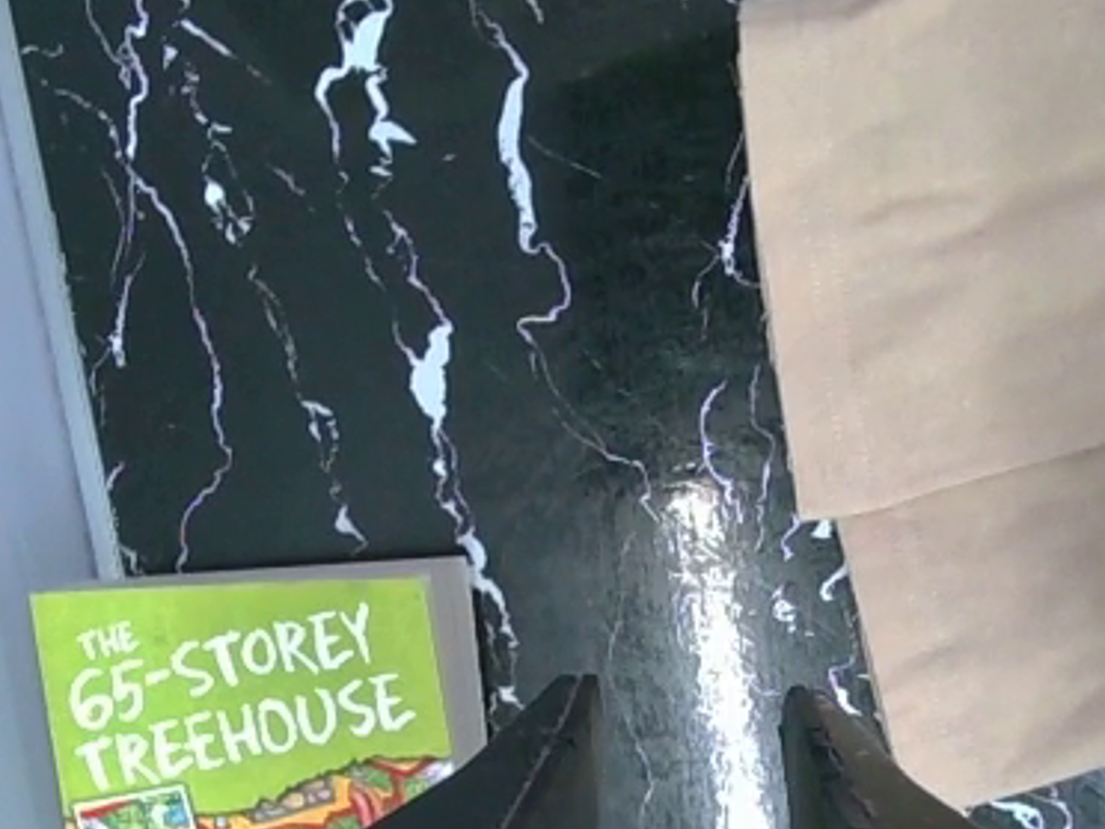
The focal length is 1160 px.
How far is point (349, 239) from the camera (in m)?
0.339
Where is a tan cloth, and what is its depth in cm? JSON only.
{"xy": [1088, 200], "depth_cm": 31.1}
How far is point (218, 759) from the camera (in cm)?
34.0
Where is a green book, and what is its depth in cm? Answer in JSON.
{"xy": [242, 720], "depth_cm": 33.7}
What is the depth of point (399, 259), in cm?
33.8
